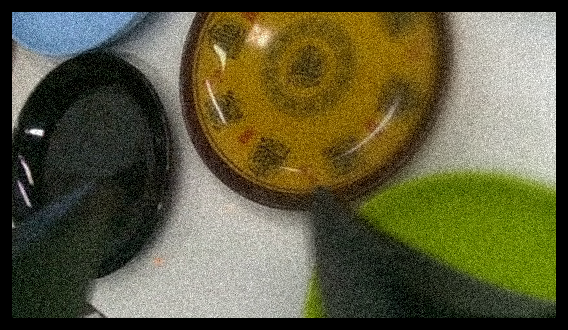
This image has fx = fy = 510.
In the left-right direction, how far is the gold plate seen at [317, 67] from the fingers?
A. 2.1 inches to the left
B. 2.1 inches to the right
B
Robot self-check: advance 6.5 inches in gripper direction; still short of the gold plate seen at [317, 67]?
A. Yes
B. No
B
